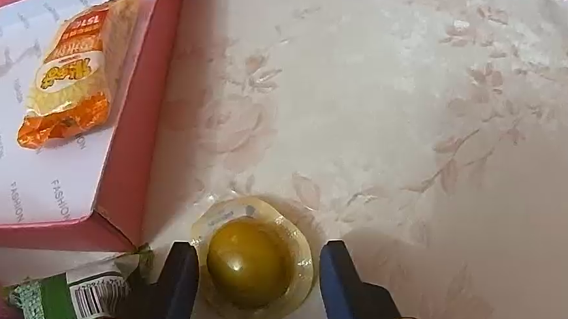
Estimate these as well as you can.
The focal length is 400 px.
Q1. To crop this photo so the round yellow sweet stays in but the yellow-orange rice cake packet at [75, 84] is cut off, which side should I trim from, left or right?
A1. Left

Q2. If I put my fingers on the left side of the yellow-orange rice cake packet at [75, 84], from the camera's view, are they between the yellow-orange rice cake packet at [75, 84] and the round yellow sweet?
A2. No

